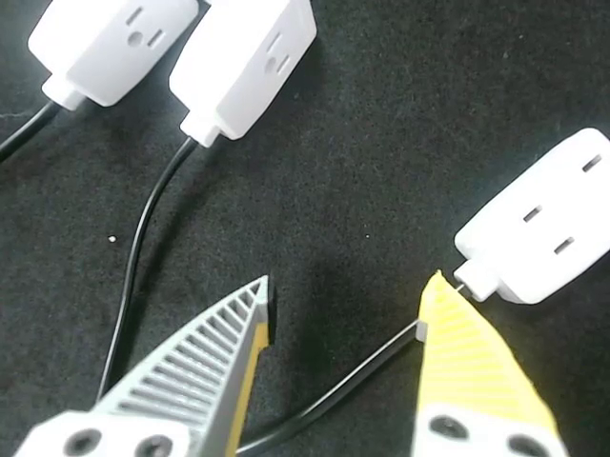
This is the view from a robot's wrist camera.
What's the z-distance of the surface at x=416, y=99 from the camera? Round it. 15 centimeters
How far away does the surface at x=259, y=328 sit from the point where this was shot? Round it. 11 centimeters
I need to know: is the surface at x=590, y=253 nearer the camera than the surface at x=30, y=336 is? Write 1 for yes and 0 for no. 1
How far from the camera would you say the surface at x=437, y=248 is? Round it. 14 centimeters
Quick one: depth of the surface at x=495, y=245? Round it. 13 centimeters
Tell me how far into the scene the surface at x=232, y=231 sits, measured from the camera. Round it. 15 centimeters
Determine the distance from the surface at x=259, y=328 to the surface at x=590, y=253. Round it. 9 centimeters
